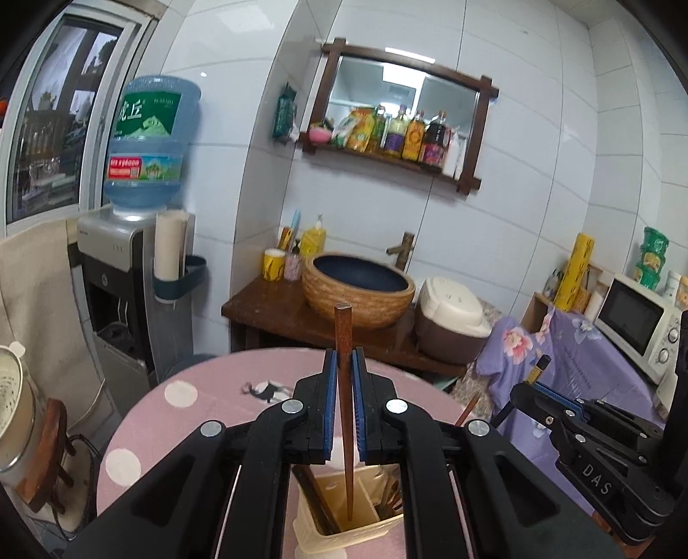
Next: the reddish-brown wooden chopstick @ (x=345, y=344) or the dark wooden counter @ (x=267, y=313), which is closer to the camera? The reddish-brown wooden chopstick
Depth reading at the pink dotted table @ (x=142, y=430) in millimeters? Approximately 304 mm
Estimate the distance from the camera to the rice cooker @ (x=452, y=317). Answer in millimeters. Approximately 665 mm
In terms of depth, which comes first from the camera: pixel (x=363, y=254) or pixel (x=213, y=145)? Pixel (x=213, y=145)
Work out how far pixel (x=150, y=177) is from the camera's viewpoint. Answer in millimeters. Approximately 506 mm
